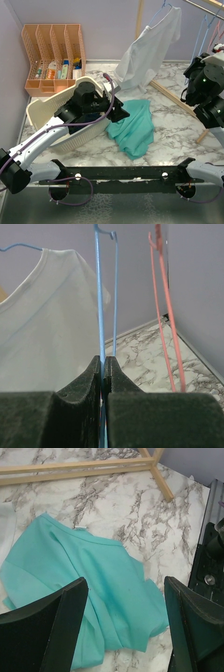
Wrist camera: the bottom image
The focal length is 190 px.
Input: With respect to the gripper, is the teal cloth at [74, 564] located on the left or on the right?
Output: From what I can see, left.
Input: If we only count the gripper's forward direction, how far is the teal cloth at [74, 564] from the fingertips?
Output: Still 5.7 in.
